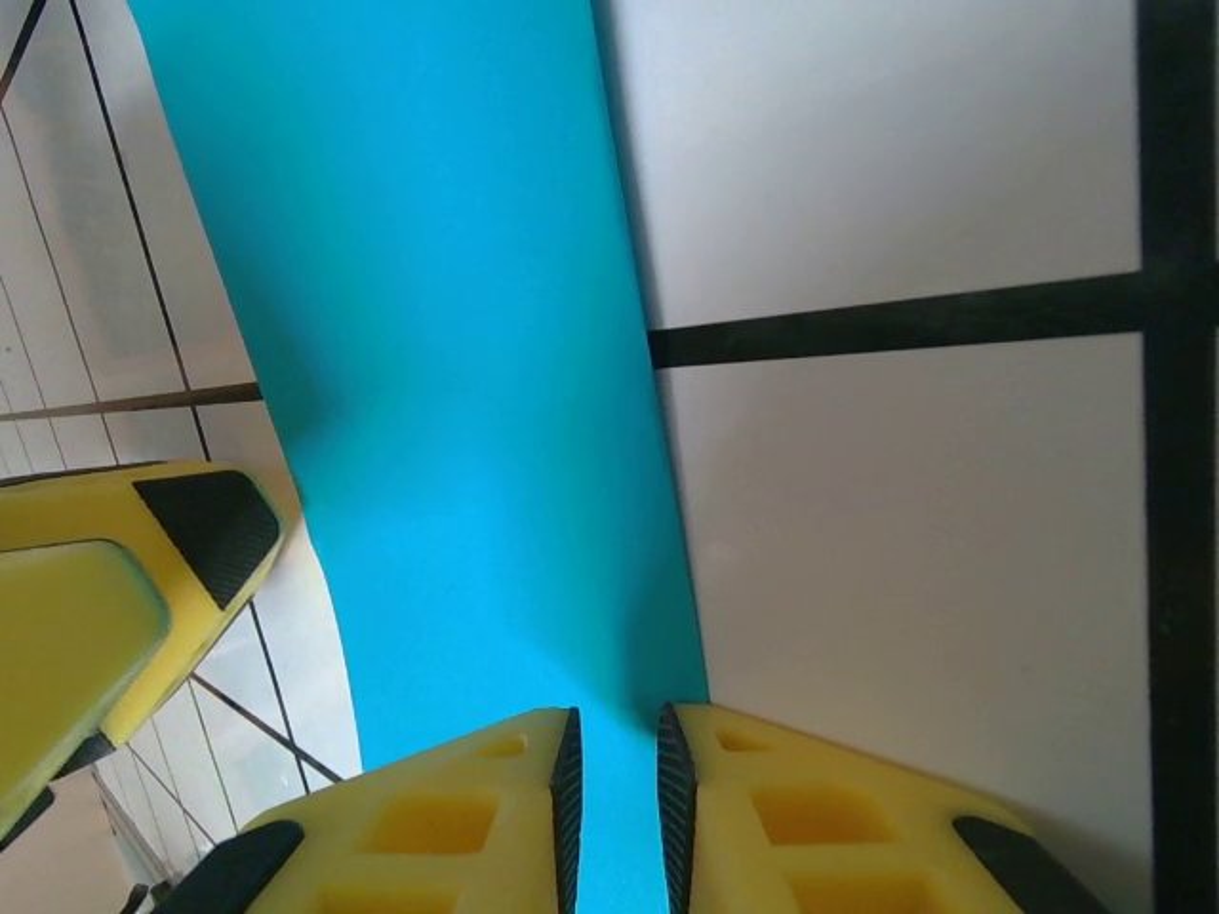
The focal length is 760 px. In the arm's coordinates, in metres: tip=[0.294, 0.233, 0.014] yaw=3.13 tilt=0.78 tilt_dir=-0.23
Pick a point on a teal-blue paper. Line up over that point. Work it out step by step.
Teal-blue paper: at (400, 162)
Where the gripper would land: (648, 726)
Offset right in the picture ~ -0.039 m
Offset up in the picture ~ 0.070 m
Picture right, in the arm's axes = (cos(yaw), sin(yaw)) = (cos(3.13), sin(3.13)) = (-1.000, 0.012)
Picture up, in the arm's axes = (-sin(yaw), cos(yaw)) = (-0.012, -1.000)
Move = offset right * picture right + offset up * picture up = -0.039 * (-1.000, 0.012) + 0.070 * (-0.012, -1.000) = (0.038, -0.070) m
Target = tip + move = (0.294, 0.233) + (0.038, -0.070) = (0.332, 0.163) m
Distance to move = sqrt(0.038**2 + (-0.070)**2) = 0.080 m
Lined up already (within 0.02 m)? 0.080 >= 0.02, so no
